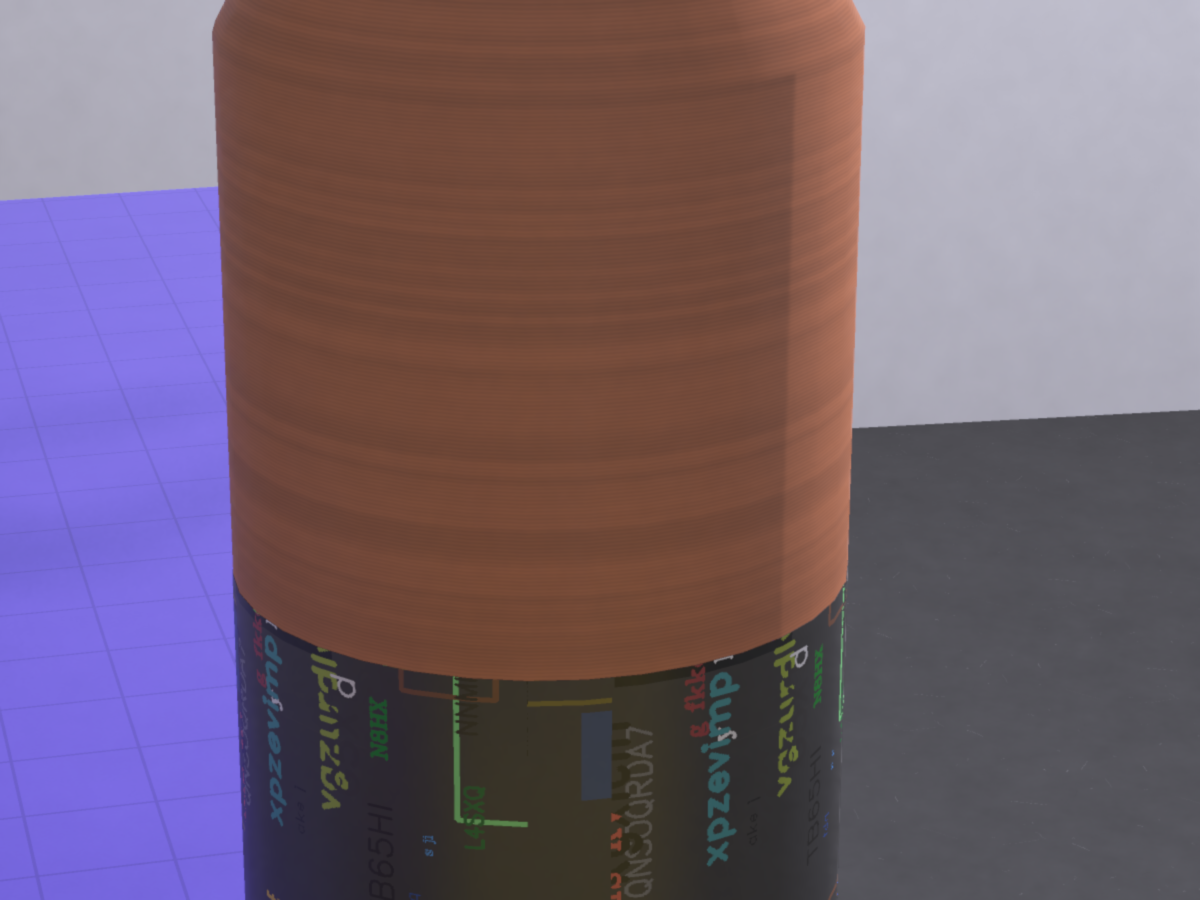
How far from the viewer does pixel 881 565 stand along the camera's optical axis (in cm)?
302.1

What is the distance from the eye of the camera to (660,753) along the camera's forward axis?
1.338 feet

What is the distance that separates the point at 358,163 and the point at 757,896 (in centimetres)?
11.8

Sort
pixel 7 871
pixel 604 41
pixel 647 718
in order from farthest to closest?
pixel 7 871 > pixel 647 718 > pixel 604 41

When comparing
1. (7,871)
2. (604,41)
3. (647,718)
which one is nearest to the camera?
(604,41)

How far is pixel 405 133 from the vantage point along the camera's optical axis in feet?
1.244

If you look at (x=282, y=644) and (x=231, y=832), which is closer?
(x=282, y=644)

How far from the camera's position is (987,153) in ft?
10.918

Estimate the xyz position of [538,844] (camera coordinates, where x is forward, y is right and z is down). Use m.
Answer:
(0.409, -0.008, 0.052)

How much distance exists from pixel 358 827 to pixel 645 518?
0.060 meters

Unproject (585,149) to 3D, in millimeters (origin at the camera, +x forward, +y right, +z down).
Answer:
(377, -2, -37)

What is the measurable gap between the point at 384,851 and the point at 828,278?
9.7 cm

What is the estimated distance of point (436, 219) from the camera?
0.382m

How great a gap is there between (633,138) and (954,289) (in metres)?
3.023

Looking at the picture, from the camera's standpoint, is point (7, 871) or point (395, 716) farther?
point (7, 871)

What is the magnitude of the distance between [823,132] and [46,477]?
0.563m

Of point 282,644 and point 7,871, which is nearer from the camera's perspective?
point 282,644

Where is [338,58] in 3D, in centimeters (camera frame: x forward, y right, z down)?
(38.2, -3.2, -4.9)

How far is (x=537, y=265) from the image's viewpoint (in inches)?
15.04

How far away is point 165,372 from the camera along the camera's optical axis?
3.344 ft

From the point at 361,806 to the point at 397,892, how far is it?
13 mm

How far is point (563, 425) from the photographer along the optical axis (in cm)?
38.9

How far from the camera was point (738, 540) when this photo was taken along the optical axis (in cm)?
40.4
